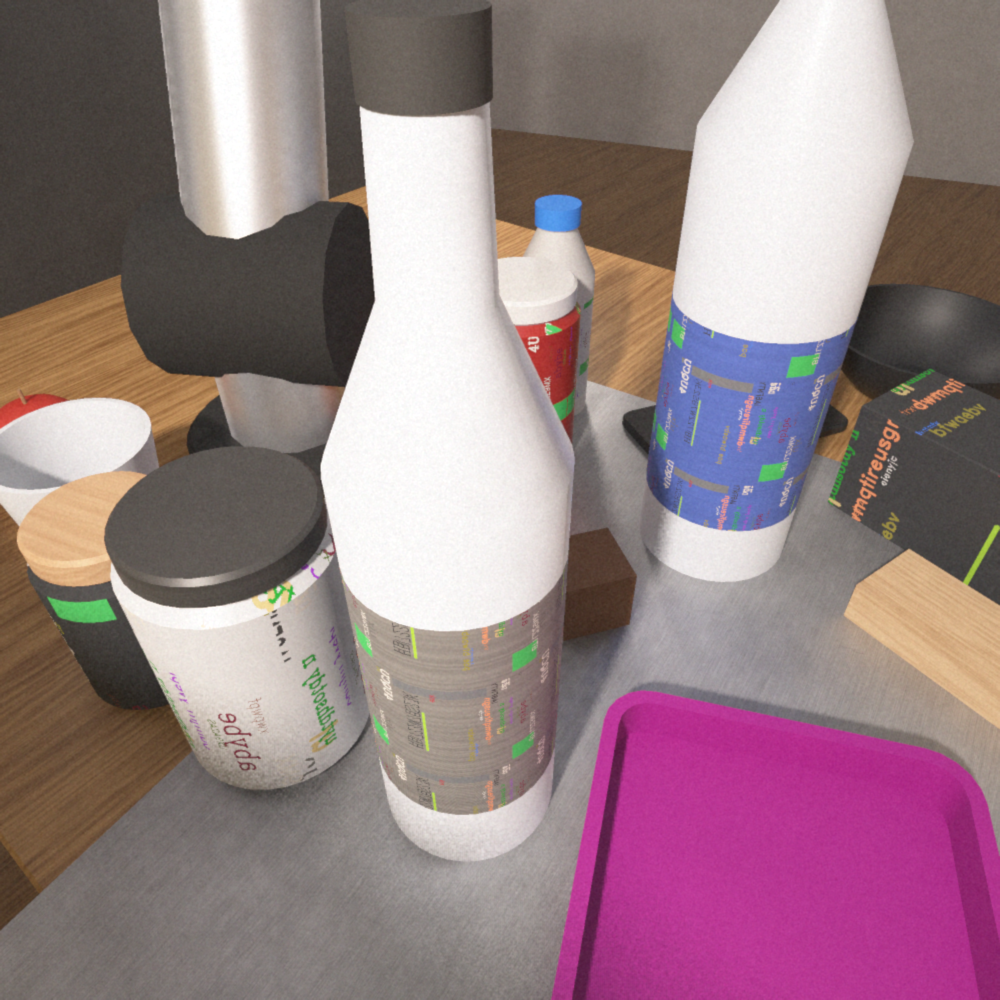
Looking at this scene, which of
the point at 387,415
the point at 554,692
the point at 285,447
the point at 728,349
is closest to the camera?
the point at 387,415

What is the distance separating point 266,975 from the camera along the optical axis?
290mm

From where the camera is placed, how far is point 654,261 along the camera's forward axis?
256.8cm

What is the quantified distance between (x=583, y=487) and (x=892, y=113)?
27.5cm

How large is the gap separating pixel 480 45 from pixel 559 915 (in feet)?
0.99

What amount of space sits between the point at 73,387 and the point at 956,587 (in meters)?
0.64

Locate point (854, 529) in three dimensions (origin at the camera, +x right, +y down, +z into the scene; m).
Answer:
(0.222, 0.018, 0.476)

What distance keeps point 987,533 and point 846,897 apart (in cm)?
21.7

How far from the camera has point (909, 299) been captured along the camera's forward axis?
0.62 meters

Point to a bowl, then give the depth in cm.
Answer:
[923, 339], 62.5 cm

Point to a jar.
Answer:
(242, 612)

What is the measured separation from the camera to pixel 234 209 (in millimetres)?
400

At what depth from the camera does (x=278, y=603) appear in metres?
0.28

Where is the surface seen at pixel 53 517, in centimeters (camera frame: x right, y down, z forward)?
(-19.6, 0.8, 33.4)

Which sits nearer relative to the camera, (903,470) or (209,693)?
(209,693)

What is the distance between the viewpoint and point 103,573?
31.9 cm

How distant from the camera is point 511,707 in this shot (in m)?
0.26

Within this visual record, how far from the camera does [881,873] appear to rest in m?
0.31

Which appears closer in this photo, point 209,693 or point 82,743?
point 209,693
